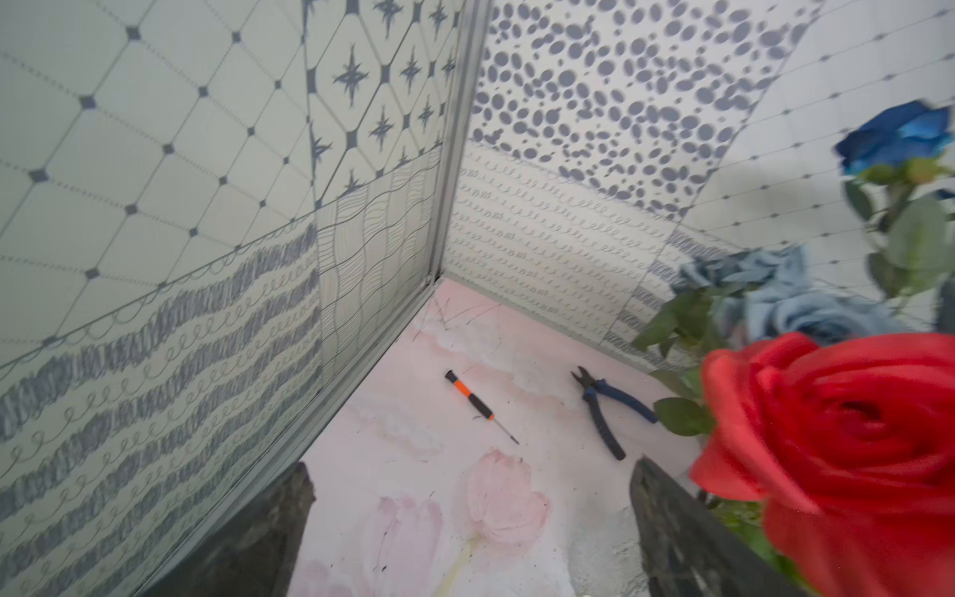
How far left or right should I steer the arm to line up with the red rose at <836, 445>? right 115 mm
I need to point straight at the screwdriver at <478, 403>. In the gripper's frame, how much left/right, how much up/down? right 11 mm, down 284 mm
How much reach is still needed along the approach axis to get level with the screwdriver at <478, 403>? 317 mm
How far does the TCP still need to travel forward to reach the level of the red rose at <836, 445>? 11 mm
